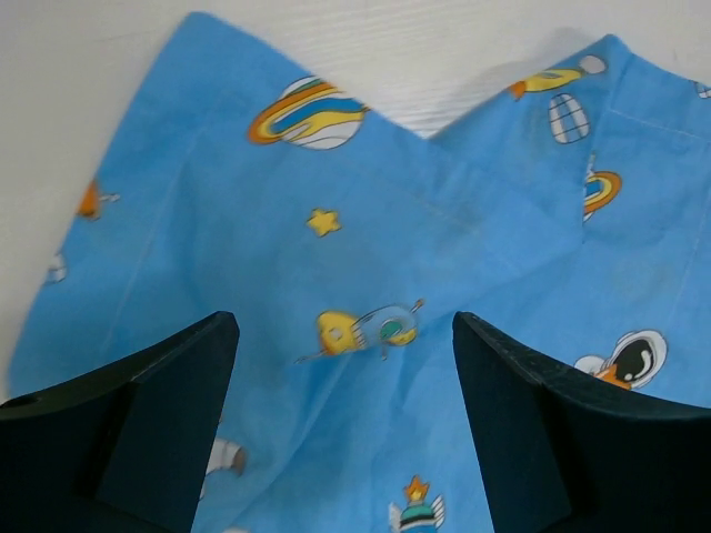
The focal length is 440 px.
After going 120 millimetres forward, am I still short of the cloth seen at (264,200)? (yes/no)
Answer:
No
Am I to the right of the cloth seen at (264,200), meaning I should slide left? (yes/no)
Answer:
Yes
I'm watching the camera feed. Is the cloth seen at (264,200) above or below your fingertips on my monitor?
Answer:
Above
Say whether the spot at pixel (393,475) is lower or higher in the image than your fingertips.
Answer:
Lower
